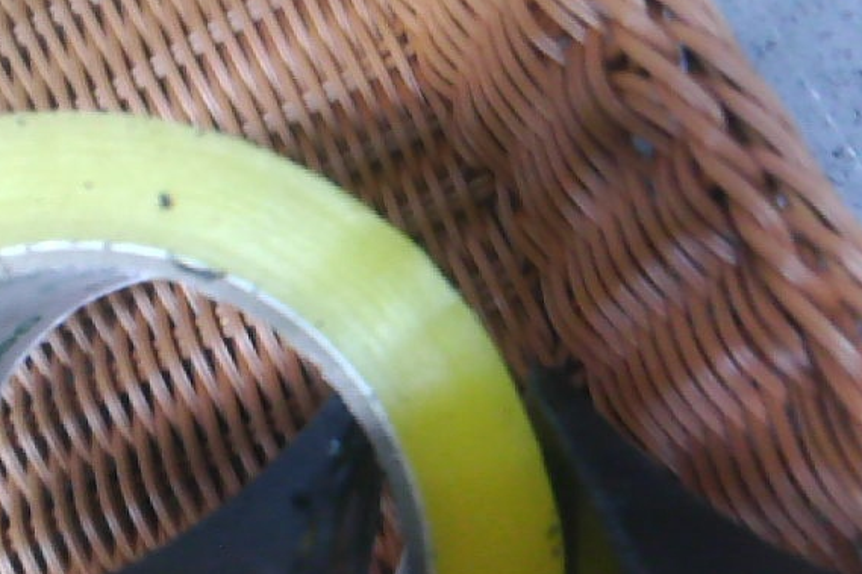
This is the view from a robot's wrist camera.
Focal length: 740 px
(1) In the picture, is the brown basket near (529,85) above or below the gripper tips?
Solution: above
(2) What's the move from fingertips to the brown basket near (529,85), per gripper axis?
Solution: right 1.6 cm; up 5.0 cm; forward 5.0 cm
